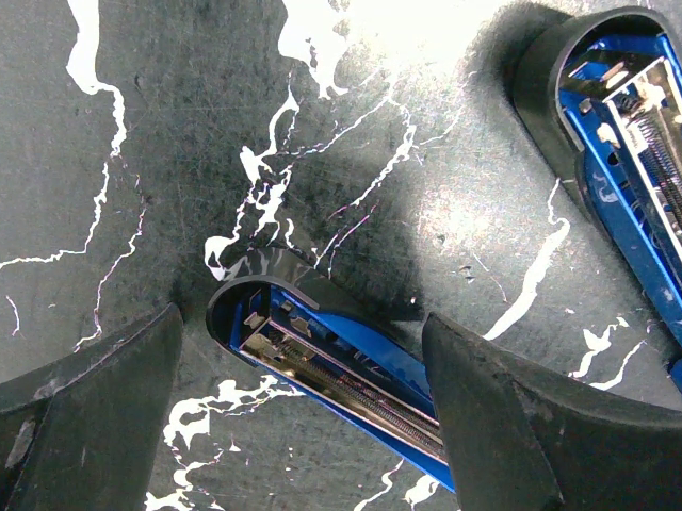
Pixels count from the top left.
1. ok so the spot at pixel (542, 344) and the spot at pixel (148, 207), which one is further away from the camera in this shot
the spot at pixel (542, 344)
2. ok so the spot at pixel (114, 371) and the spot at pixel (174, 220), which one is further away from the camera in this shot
the spot at pixel (174, 220)
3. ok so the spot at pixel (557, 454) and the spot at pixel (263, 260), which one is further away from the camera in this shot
the spot at pixel (263, 260)
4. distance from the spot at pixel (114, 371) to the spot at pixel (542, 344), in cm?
14.2 cm
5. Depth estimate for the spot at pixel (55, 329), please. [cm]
14.4 cm
